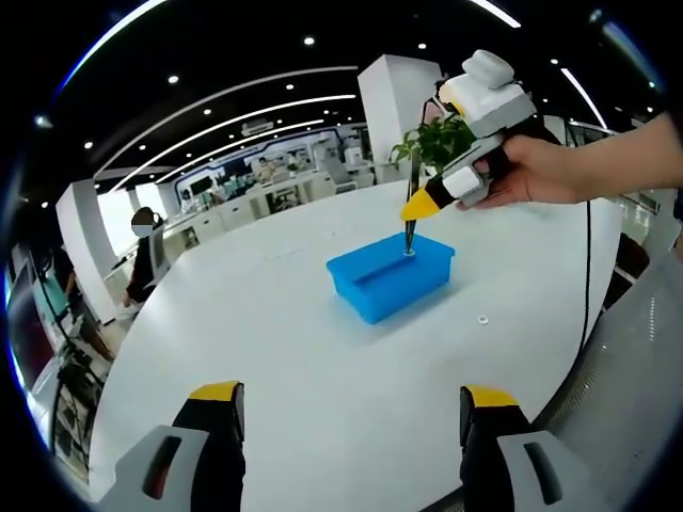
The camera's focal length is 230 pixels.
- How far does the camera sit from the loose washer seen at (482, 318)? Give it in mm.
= 260
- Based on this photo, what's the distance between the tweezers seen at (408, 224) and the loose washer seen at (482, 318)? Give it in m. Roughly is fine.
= 0.16
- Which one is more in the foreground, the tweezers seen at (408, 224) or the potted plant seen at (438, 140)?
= tweezers
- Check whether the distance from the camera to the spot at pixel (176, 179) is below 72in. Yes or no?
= no
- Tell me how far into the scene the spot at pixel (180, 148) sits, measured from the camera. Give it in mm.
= 3346
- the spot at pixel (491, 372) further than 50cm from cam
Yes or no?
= no
